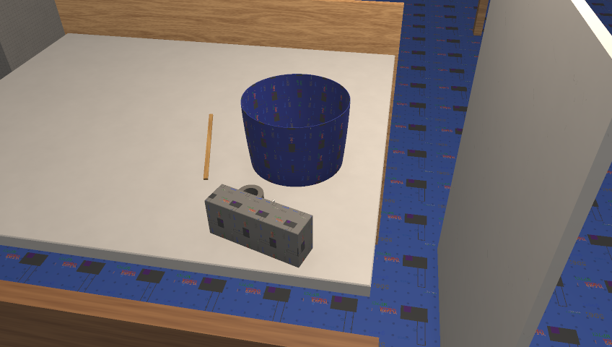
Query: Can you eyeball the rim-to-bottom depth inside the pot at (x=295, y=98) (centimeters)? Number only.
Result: 15
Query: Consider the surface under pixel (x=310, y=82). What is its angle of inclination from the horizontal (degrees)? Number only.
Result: 88
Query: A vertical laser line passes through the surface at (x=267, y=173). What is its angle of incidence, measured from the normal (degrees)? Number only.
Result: 84
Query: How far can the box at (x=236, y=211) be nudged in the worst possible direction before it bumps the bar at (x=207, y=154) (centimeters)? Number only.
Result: 13
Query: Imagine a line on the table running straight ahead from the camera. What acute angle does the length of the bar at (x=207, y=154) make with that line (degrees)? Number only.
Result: 6
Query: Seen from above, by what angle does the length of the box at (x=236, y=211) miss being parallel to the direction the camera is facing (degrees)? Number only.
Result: 62
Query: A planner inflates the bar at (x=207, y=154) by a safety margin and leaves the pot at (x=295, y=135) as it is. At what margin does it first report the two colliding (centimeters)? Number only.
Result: 9
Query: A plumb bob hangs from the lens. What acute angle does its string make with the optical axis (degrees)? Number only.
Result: 53
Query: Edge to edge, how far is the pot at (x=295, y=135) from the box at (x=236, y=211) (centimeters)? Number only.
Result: 12
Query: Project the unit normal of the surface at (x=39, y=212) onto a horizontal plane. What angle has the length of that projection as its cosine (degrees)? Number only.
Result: 90
